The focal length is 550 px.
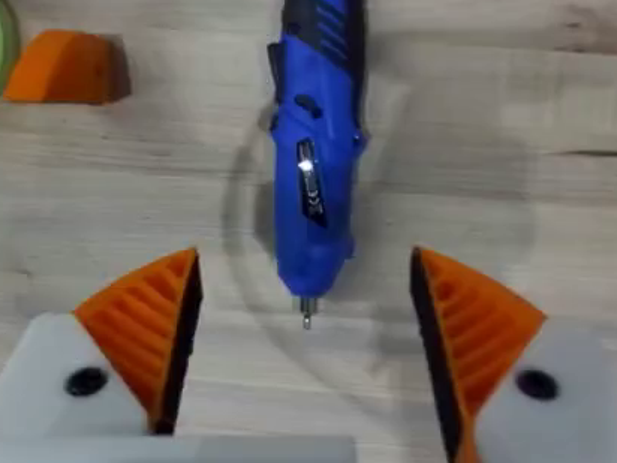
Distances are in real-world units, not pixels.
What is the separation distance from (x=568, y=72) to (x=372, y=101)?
11.8cm

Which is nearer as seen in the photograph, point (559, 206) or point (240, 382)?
point (559, 206)

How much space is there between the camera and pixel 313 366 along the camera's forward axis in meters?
0.382

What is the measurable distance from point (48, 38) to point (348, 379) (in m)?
0.280

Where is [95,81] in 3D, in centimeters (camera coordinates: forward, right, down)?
(31.7, -12.4, -8.7)

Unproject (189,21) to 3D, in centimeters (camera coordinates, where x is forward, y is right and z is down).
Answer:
(33.5, -7.3, -12.9)

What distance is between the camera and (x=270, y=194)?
35.7 centimetres

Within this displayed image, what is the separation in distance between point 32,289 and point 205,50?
20.5 centimetres

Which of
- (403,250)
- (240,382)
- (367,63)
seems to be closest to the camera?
(367,63)

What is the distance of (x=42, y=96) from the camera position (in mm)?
263

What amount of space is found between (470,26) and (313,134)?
11.8 cm

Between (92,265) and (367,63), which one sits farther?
(92,265)

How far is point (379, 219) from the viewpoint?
0.357 m

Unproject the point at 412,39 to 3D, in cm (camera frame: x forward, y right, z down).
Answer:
(33.2, 6.3, -11.6)

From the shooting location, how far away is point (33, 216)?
367mm

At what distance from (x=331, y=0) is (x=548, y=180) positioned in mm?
174

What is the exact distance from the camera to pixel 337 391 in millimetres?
386

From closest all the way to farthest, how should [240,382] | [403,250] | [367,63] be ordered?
[367,63] < [403,250] < [240,382]

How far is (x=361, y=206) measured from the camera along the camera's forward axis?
356 mm

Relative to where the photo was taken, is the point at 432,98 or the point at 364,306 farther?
the point at 364,306

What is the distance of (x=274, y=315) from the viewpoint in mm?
375

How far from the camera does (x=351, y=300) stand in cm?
37.0

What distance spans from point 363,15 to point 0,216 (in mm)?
271
